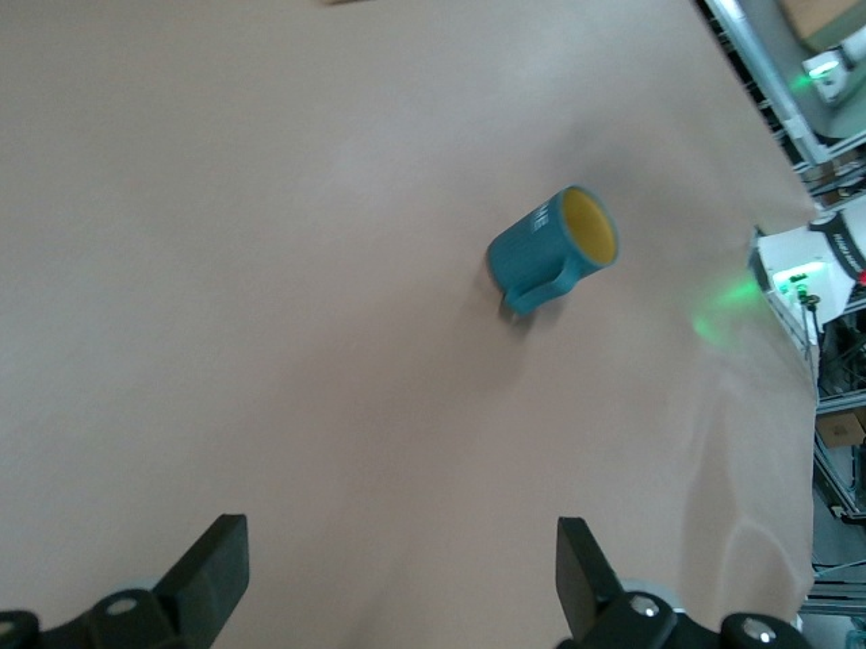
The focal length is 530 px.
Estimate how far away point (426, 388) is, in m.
0.414
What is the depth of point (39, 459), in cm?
25.4
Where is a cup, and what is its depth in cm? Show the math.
Location: (551, 249)
Endpoints: (497, 286), (606, 213)
Size in the image = √((606 − 497)² + (286 − 213)²) = 131 px
Actual size ≈ 12.2 cm
Depth = focal length × actual size ÷ size in the image = 530 × 12.2 ÷ 131 = 49.4 cm
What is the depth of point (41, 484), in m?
0.251
